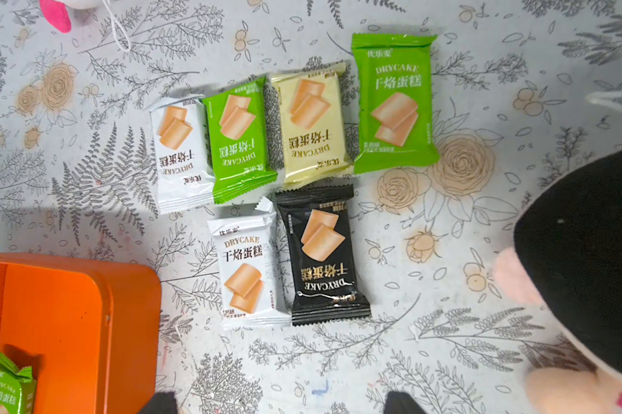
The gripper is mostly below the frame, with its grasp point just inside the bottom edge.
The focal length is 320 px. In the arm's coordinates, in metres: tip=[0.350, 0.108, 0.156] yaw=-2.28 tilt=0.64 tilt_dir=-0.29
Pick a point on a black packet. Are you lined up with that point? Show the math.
Black packet: at (328, 294)
Spot straight below the gripper: (339, 325)
Error right in the image ≈ -0.005 m
Error up in the image ≈ 0.021 m
Image right, in the arm's axes = (cos(yaw), sin(yaw)) = (cos(-2.28), sin(-2.28)) = (-0.651, -0.759)
Image up, in the arm's axes = (-sin(yaw), cos(yaw)) = (0.759, -0.651)
Move = error right × image right + error up × image up = -0.005 × (-0.651, -0.759) + 0.021 × (0.759, -0.651) = (0.019, -0.010) m
Goal = tip + move = (0.350, 0.108) + (0.019, -0.010) = (0.369, 0.098) m
Length of the move = √(0.019² + (-0.010)²) = 0.021 m
Lined up (within 0.02 m)? 0.021 ≥ 0.02, so no
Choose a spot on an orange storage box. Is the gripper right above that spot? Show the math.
Orange storage box: at (67, 314)
Spot straight below the gripper: (339, 325)
Error right in the image ≈ -0.246 m
Error up in the image ≈ -0.005 m (measured in the arm's xy plane; from this camera angle, the point appears above the landing spot)
Image right, in the arm's axes = (cos(yaw), sin(yaw)) = (cos(-2.28), sin(-2.28)) = (-0.651, -0.759)
Image up, in the arm's axes = (-sin(yaw), cos(yaw)) = (0.759, -0.651)
Move = error right × image right + error up × image up = -0.246 × (-0.651, -0.759) + (-0.005) × (0.759, -0.651) = (0.156, 0.190) m
Goal = tip + move = (0.350, 0.108) + (0.156, 0.190) = (0.506, 0.298) m
Length of the move = √(0.156² + 0.190²) = 0.246 m
Lined up (within 0.02 m)? 0.246 ≥ 0.02, so no
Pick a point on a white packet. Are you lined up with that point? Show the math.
White packet: at (250, 292)
Spot straight below the gripper: (339, 325)
Error right in the image ≈ -0.060 m
Error up in the image ≈ 0.021 m
Image right, in the arm's axes = (cos(yaw), sin(yaw)) = (cos(-2.28), sin(-2.28)) = (-0.651, -0.759)
Image up, in the arm's axes = (-sin(yaw), cos(yaw)) = (0.759, -0.651)
Move = error right × image right + error up × image up = -0.060 × (-0.651, -0.759) + 0.021 × (0.759, -0.651) = (0.055, 0.032) m
Goal = tip + move = (0.350, 0.108) + (0.055, 0.032) = (0.405, 0.140) m
Length of the move = √(0.055² + 0.032²) = 0.064 m
Lined up (within 0.02 m)? 0.064 ≥ 0.02, so no
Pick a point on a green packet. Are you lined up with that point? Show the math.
Green packet: at (392, 58)
Spot straight below the gripper: (339, 325)
Error right in the image ≈ 0.039 m
Error up in the image ≈ 0.163 m
Image right, in the arm's axes = (cos(yaw), sin(yaw)) = (cos(-2.28), sin(-2.28)) = (-0.651, -0.759)
Image up, in the arm's axes = (-sin(yaw), cos(yaw)) = (0.759, -0.651)
Move = error right × image right + error up × image up = 0.039 × (-0.651, -0.759) + 0.163 × (0.759, -0.651) = (0.098, -0.136) m
Goal = tip + move = (0.350, 0.108) + (0.098, -0.136) = (0.448, -0.028) m
Length of the move = √(0.098² + (-0.136)²) = 0.168 m
Lined up (within 0.02 m)? 0.168 ≥ 0.02, so no
